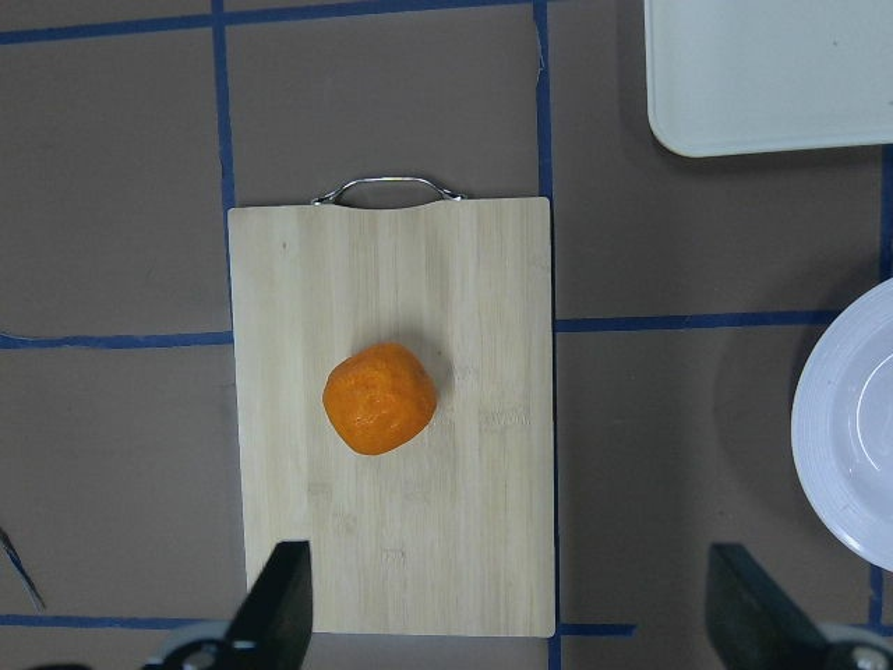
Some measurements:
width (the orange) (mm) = 73
